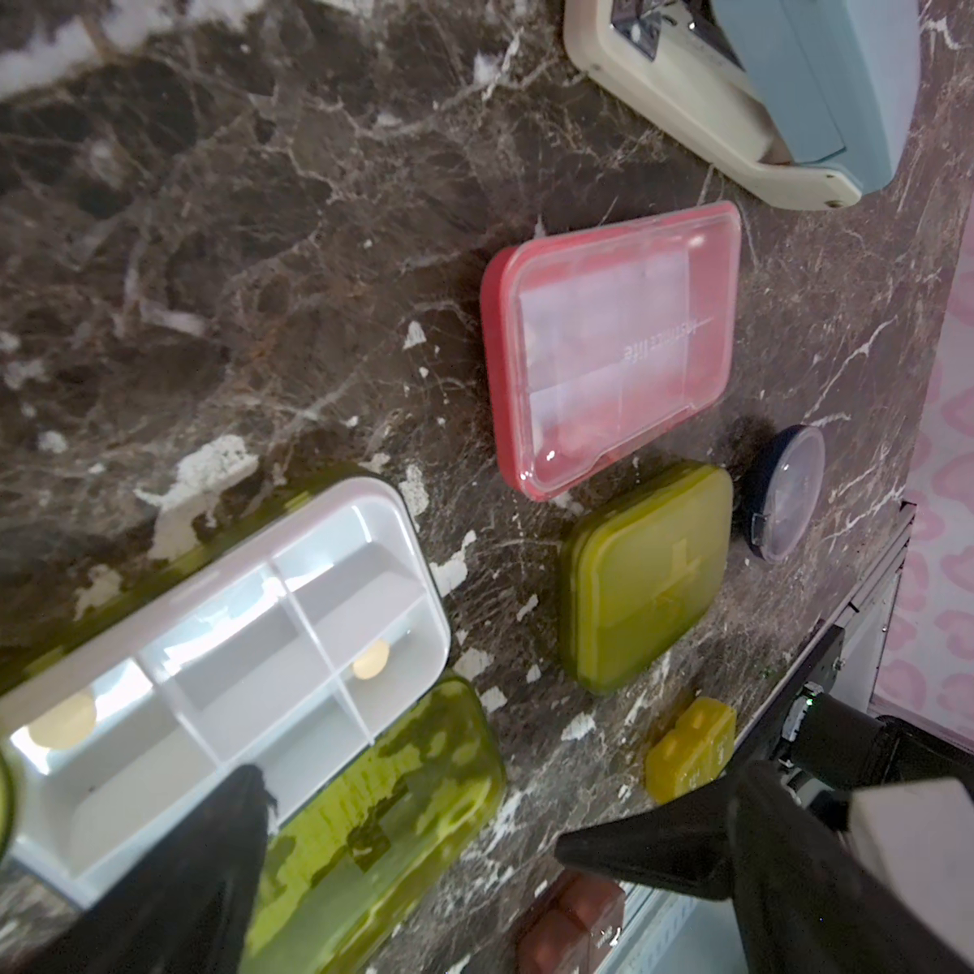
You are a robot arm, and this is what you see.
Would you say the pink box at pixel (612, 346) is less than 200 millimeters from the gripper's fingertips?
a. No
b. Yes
b. Yes
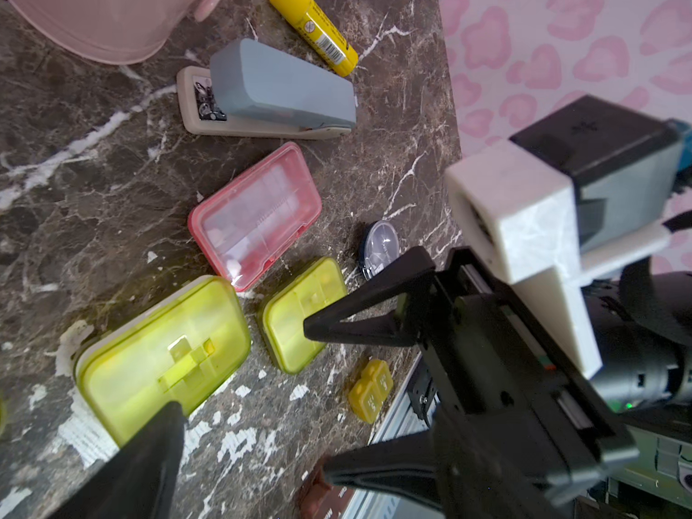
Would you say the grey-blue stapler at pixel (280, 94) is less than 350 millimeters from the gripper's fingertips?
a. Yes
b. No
a. Yes
